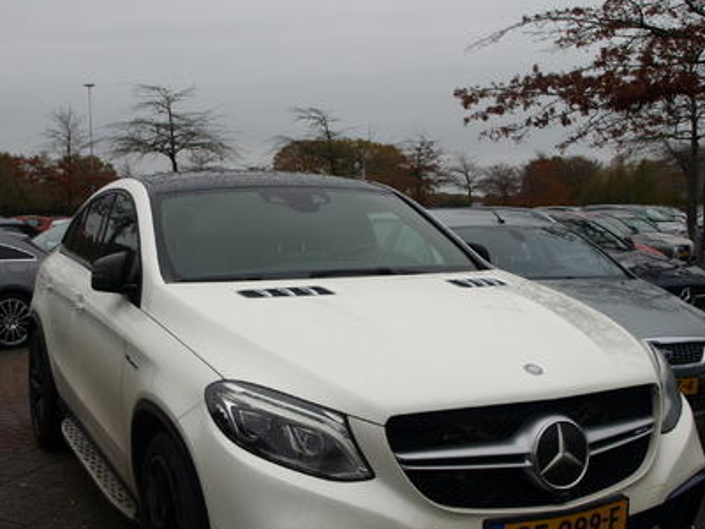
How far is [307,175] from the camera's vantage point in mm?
4692

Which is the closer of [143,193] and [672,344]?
[143,193]

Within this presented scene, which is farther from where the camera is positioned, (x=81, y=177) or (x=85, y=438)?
(x=81, y=177)

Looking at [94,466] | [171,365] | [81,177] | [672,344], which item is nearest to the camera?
[171,365]

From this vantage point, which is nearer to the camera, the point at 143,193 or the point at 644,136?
the point at 143,193

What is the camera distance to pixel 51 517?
419 cm

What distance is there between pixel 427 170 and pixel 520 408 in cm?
3203

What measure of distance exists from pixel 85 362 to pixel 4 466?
1.55 meters

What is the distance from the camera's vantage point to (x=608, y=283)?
6625mm

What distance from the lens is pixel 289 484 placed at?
2.37 meters

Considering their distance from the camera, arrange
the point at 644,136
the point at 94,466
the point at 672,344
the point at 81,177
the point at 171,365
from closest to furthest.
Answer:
the point at 171,365 → the point at 94,466 → the point at 672,344 → the point at 644,136 → the point at 81,177

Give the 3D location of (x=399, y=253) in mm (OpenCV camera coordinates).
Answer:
(220, -53, 4064)

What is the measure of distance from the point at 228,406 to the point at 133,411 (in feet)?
2.41

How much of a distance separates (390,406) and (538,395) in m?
0.48

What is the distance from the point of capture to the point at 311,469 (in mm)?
2412

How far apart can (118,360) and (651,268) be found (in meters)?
6.35

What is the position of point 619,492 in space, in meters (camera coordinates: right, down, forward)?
(0.84, 0.72, 2.70)

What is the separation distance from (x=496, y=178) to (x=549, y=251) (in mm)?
49332

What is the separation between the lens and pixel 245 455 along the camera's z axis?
243cm

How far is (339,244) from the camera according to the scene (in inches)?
157

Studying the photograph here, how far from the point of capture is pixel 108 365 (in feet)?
11.7

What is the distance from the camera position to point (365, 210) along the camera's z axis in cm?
431

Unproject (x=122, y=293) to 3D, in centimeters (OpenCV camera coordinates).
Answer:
(-97, 12, 358)
